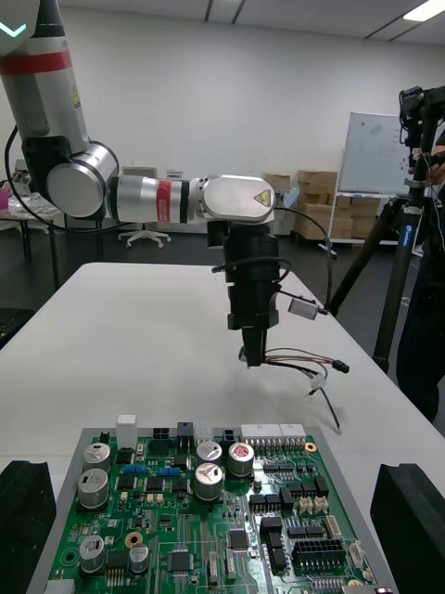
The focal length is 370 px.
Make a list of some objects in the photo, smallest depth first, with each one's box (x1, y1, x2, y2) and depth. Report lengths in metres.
green circuit board: [48, 435, 375, 594], 0.217 m
black tripod: [329, 86, 445, 373], 0.973 m
whiteboard: [337, 112, 409, 195], 4.560 m
white office chair: [118, 166, 172, 248], 5.019 m
cardboard box: [351, 197, 380, 218], 5.142 m
cardboard box: [295, 217, 352, 240], 5.210 m
cardboard box: [351, 217, 376, 239], 5.228 m
cardboard box: [298, 170, 337, 184], 5.252 m
cardboard box: [264, 174, 291, 189], 5.273 m

